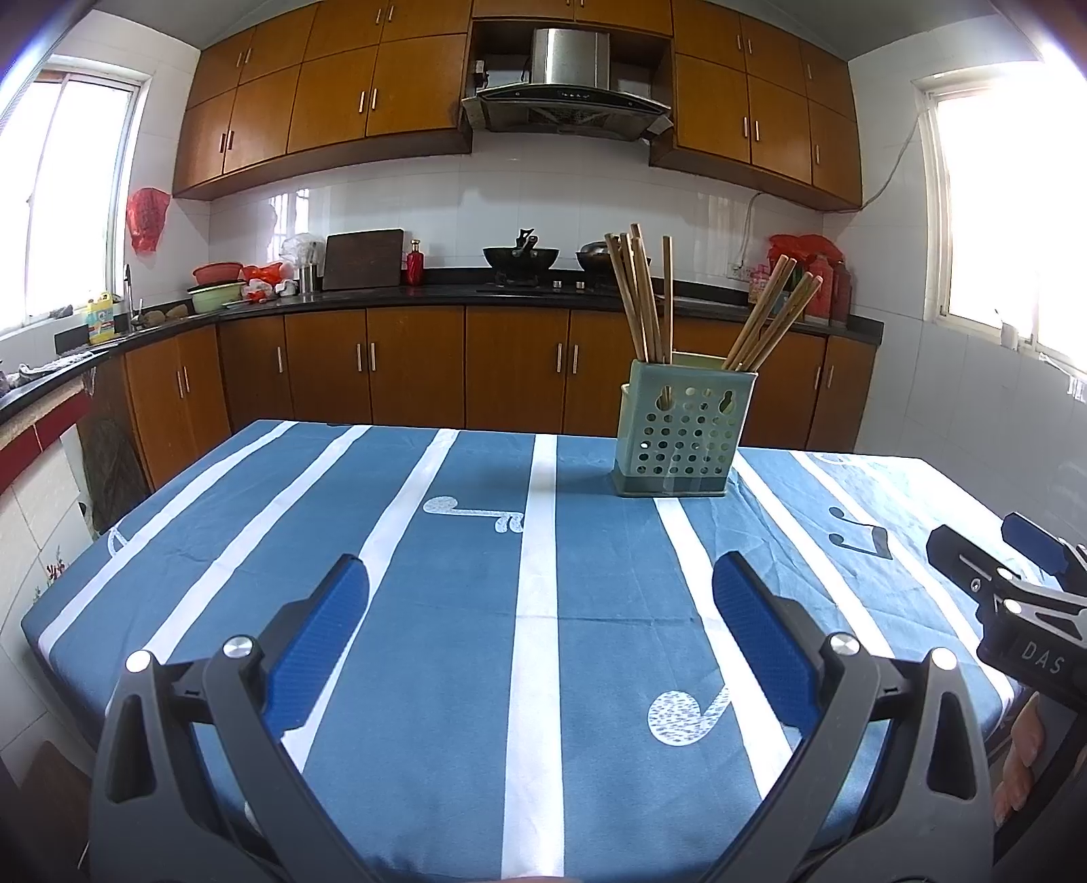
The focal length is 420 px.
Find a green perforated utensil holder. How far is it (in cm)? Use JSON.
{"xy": [681, 412], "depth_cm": 38.2}
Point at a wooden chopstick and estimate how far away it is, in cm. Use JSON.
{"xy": [782, 267], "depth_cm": 29.7}
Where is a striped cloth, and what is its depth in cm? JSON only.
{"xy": [541, 694], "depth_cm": 20.4}
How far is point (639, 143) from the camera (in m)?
1.627
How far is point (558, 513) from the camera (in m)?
0.384
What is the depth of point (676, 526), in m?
0.371
